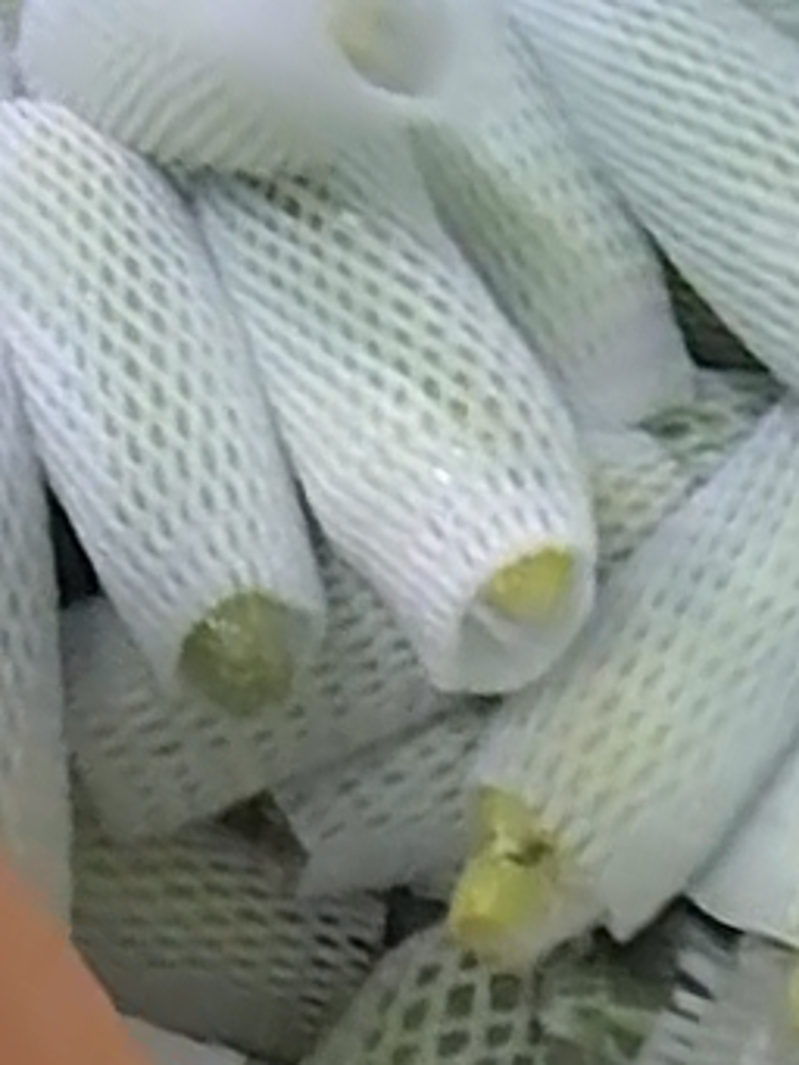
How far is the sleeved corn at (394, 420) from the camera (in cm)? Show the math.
Edge pixels: (290, 177), (540, 677)
True span: about 15.7 cm
Apparent span = sqrt((540 - 290)^2 + (677 - 177)^2) = 559 px
Focal length: about 1800 px
Distance from the camera = focal length * true span / apparent span = 1800 * 15.7 / 559 = 50.6 cm
